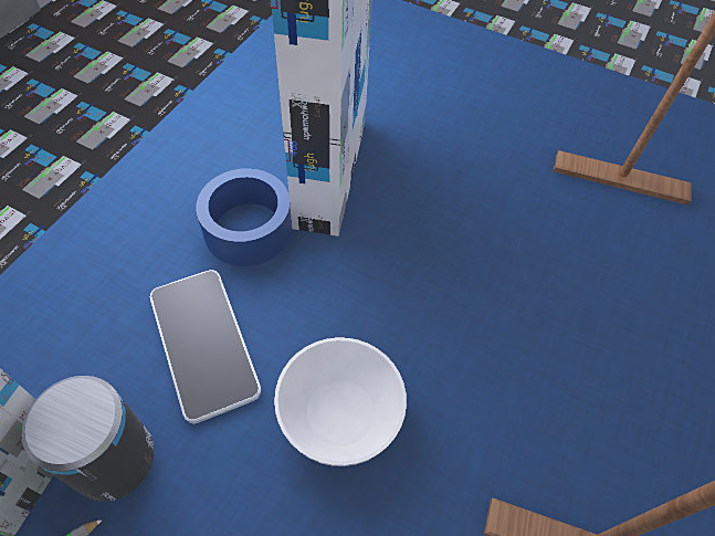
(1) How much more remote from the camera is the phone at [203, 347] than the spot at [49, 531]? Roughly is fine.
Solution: 9 centimeters
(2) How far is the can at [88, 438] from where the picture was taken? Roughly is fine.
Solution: 44 centimeters
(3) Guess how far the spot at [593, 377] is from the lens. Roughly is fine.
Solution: 60 centimeters
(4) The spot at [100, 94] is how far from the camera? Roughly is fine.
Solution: 184 centimeters
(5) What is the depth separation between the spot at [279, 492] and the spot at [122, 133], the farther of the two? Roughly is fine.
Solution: 122 centimeters
